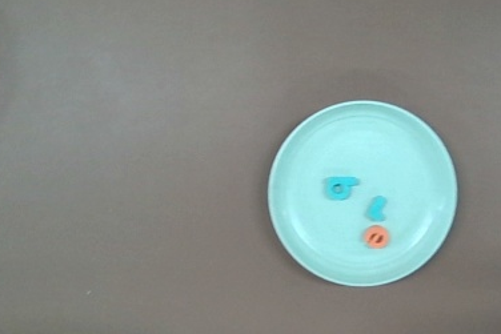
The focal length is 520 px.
The estimated width of the blue plate is 200 mm.
